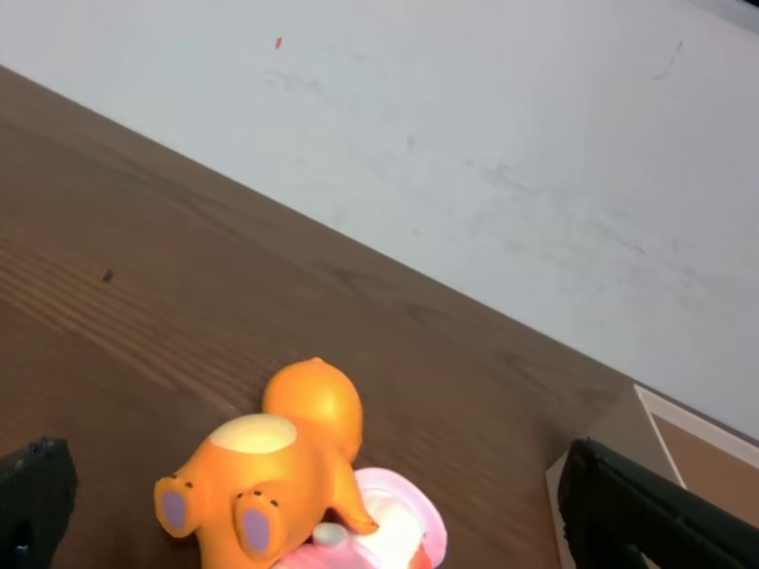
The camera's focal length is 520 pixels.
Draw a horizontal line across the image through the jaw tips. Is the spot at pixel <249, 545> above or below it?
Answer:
Below.
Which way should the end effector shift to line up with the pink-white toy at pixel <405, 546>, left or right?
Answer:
Right.
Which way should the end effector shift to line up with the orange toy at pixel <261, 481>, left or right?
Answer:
Left.
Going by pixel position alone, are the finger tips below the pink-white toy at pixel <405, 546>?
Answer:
No.
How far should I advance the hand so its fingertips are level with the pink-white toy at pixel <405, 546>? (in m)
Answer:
0.089 m.
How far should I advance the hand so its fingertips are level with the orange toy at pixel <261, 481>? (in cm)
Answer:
8.4 cm.
